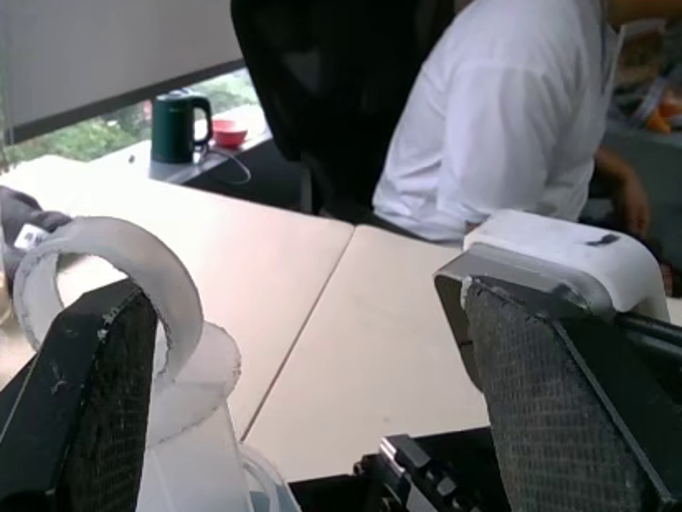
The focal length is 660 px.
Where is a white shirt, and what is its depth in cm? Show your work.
Pixel: (501, 129)
Edge pixels: (421, 67), (603, 128)
Size in the image = √((603 - 421)² + (128 - 67)²) = 192 px
True size ≈ 26.3 cm
Distance = focal length · true size / size in the image = 660 · 26.3 / 192 = 90.4 cm
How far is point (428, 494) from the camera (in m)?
0.142
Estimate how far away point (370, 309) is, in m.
0.536
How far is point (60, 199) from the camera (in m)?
0.663
